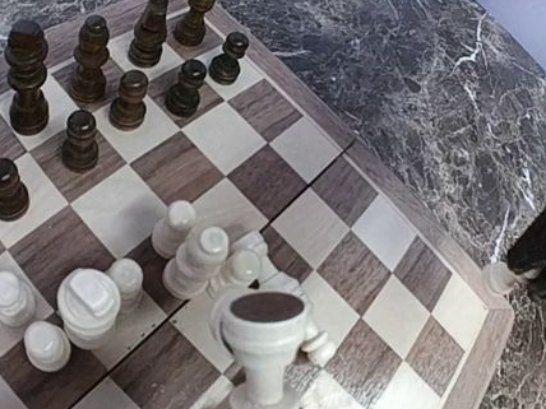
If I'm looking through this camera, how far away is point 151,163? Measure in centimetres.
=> Roughly 17.9 centimetres from the viewpoint.
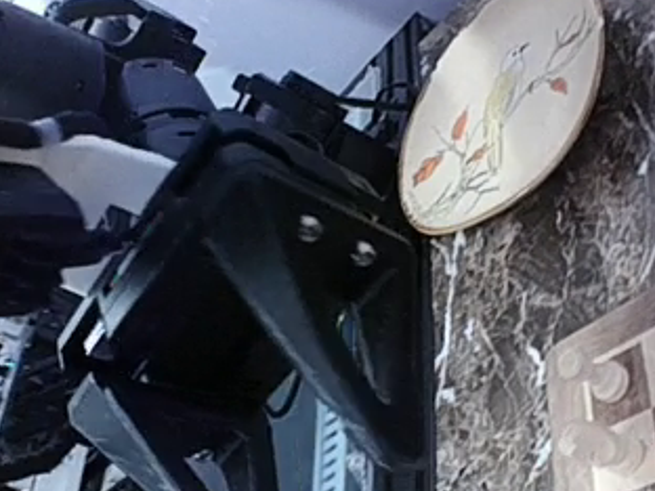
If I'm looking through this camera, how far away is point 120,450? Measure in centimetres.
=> Roughly 18.8 centimetres from the viewpoint.
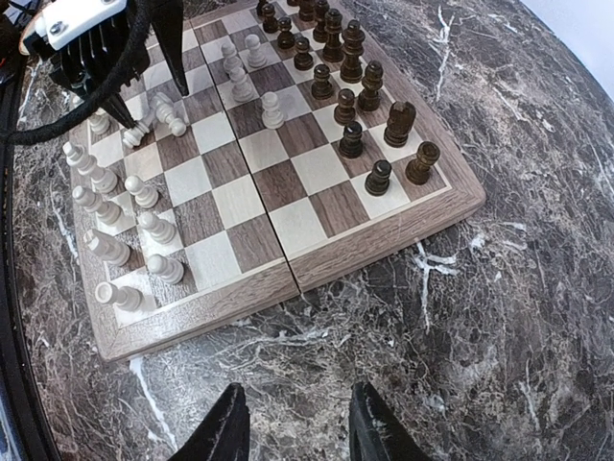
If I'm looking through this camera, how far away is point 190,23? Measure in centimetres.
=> Roughly 27.6 centimetres from the viewpoint.
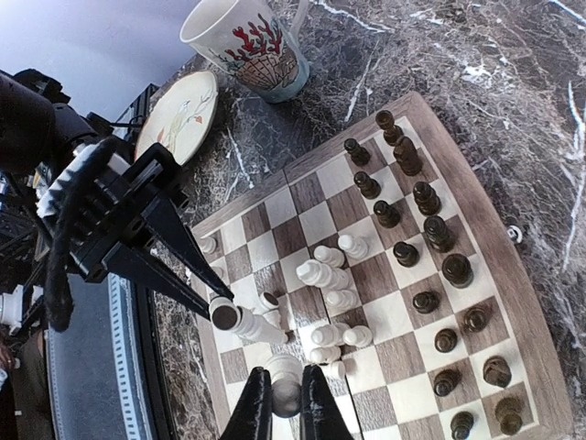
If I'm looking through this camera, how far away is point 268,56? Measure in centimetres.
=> Roughly 29.6 centimetres from the viewpoint.
